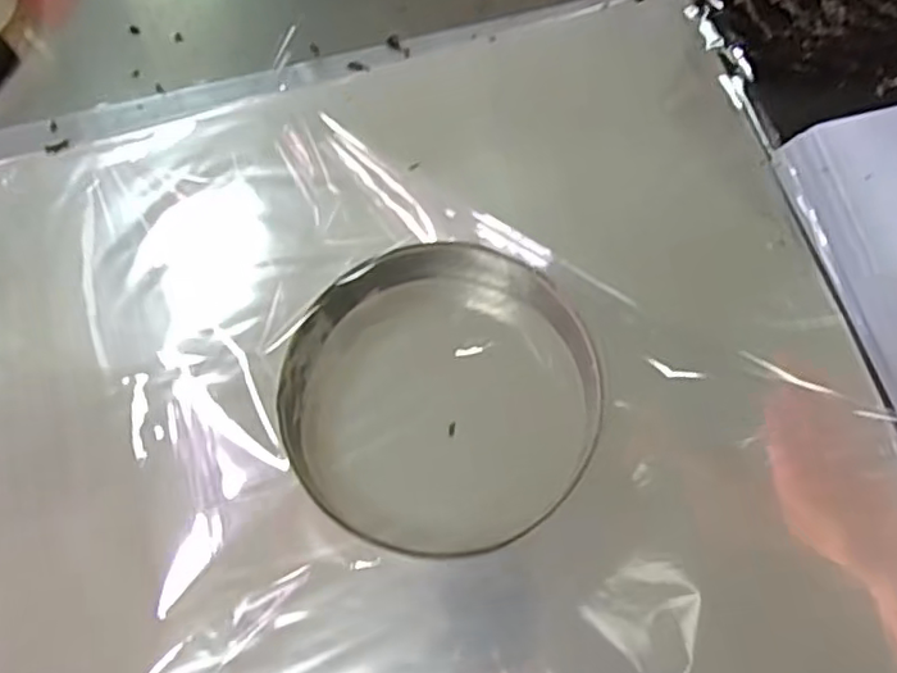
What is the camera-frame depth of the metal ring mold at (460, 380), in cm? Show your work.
Edges: (275, 399), (605, 399)
True size parallel to the image plane ≈ 19.2 cm
Size in pixels = 605 - 275 = 330 px
Focal length ≈ 760 px
Distance = focal length · true size / size in pixels = 760 · 19.2 / 330 = 44.2 cm
